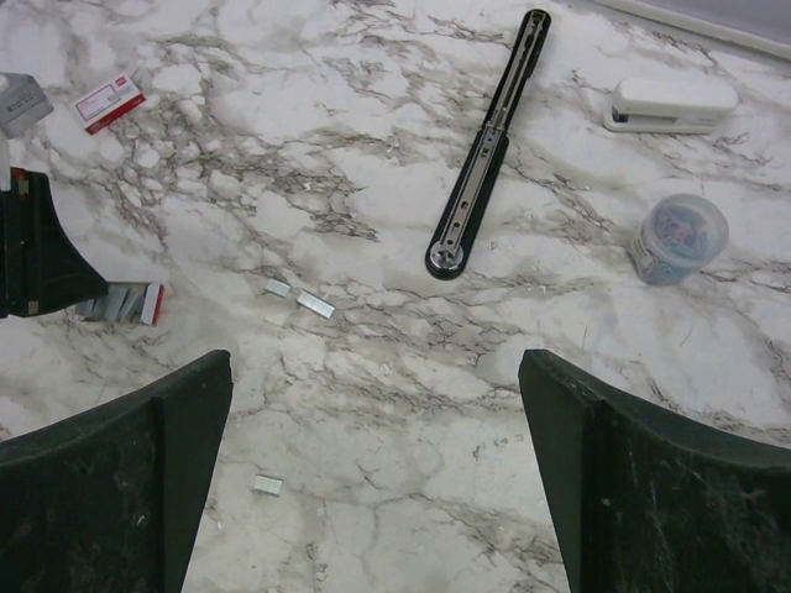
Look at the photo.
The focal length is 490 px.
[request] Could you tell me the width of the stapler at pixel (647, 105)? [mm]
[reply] Approx. 44 mm.
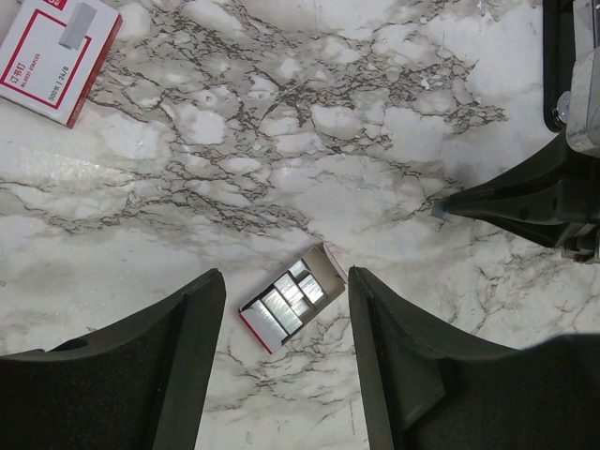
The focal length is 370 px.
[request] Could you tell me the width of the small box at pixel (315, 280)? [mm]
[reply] Approx. 40 mm.
